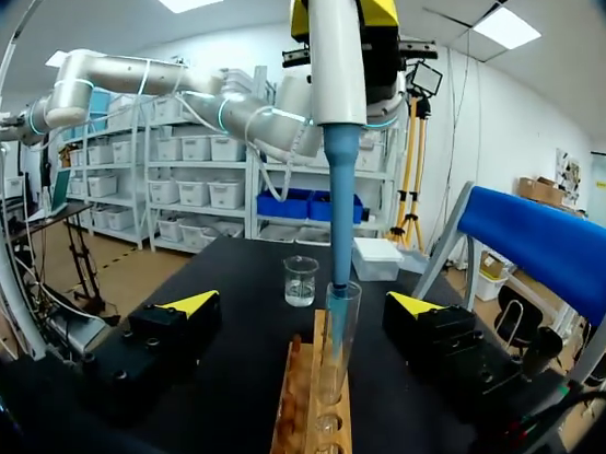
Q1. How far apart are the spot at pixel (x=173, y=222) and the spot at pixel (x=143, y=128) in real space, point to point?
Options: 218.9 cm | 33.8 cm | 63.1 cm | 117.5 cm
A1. 117.5 cm

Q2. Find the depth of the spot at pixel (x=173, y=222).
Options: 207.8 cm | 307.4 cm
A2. 207.8 cm

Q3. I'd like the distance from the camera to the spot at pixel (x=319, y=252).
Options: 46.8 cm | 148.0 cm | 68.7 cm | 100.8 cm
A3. 68.7 cm

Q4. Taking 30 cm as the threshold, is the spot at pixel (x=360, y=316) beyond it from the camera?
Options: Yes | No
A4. Yes

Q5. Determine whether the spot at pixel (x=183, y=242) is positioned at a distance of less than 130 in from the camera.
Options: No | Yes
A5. Yes

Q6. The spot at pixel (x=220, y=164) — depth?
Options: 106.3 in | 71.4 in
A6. 71.4 in

